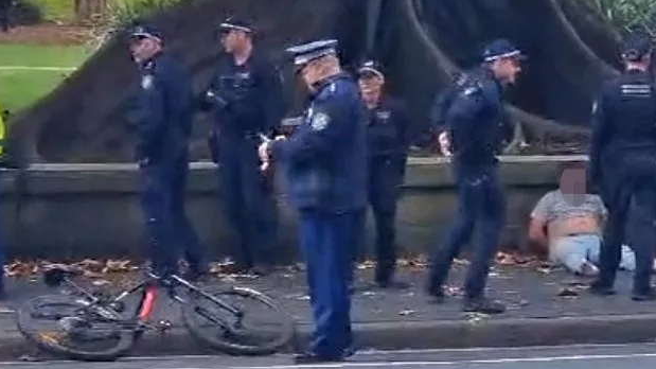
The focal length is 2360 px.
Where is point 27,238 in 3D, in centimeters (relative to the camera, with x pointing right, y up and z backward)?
(-220, -39, -1749)

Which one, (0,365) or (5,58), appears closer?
(0,365)

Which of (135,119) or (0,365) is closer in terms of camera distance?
(0,365)

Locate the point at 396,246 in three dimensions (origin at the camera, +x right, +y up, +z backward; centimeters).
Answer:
(51, -46, -1748)

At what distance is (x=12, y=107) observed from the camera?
24.9 m

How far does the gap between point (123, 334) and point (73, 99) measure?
6.03 metres

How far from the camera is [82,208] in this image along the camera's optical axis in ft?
57.4

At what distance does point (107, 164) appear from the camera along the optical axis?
60.0 feet

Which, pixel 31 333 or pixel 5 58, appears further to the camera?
pixel 5 58

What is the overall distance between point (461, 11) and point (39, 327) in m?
7.19

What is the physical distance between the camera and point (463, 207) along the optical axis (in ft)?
49.5

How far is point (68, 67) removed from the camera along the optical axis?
3447cm

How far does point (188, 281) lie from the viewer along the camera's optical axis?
15.3m

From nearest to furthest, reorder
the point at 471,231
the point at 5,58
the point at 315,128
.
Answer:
the point at 315,128 < the point at 471,231 < the point at 5,58

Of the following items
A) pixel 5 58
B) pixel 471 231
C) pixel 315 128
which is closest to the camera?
pixel 315 128

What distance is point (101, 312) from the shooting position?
13.7 metres

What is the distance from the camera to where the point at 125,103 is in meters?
19.2

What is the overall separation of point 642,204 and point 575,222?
169 cm

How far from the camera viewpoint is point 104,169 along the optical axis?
57.6 ft

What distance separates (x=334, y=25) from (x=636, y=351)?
246 inches

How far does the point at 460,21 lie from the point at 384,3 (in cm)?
83

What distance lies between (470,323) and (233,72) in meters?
2.98

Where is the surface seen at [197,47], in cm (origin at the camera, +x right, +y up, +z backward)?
(-106, 112, -1933)
